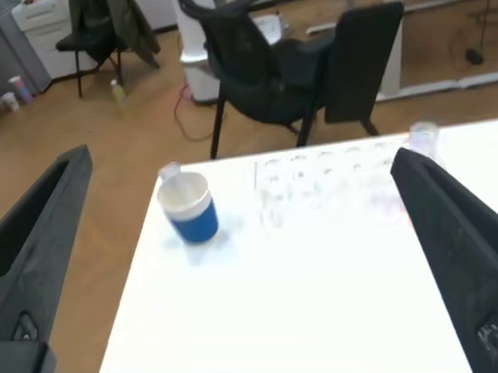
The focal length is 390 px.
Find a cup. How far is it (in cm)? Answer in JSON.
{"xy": [186, 200], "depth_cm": 54.4}
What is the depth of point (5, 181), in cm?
223.8
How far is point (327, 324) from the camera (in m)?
0.429
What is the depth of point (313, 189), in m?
0.548
